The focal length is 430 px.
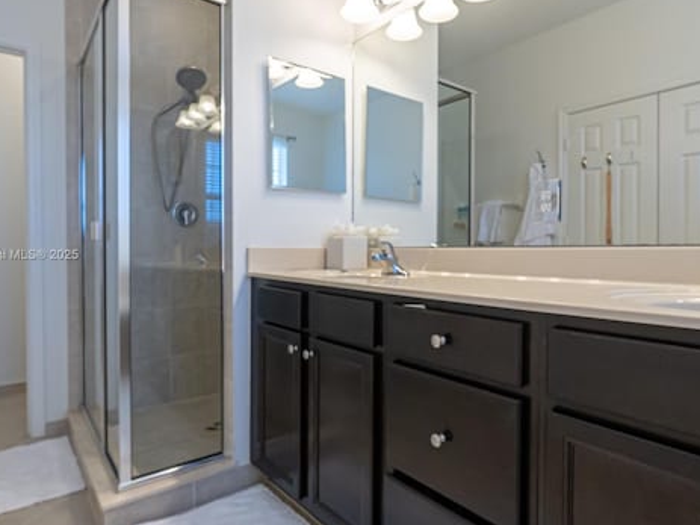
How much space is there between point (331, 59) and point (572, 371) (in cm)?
181

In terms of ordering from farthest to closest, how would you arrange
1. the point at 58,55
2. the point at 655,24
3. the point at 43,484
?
the point at 58,55, the point at 43,484, the point at 655,24

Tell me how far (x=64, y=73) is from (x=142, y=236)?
1274mm

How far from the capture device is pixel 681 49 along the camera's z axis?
43.1 inches

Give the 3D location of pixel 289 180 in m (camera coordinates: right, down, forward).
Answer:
(-0.26, -0.36, 1.90)

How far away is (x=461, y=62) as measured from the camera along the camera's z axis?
165 cm

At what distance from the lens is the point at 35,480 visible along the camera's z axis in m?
1.91

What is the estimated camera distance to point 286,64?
1887 mm

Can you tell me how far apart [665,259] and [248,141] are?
59.2 inches

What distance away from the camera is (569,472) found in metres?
0.74

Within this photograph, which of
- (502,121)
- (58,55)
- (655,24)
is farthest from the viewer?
(58,55)

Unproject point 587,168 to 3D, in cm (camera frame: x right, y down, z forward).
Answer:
(74, -29, 131)

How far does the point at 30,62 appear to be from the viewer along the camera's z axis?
2325 millimetres

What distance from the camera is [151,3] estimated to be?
175 cm

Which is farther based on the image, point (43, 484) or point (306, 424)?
point (43, 484)

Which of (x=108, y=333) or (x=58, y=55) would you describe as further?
(x=58, y=55)

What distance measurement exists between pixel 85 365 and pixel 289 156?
1.64 meters

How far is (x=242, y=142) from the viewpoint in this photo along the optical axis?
1.78m

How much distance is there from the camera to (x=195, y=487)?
1.68m

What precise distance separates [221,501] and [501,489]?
4.10 ft

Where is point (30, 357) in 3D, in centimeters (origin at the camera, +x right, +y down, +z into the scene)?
(-168, 50, 237)

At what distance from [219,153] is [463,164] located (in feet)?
3.30
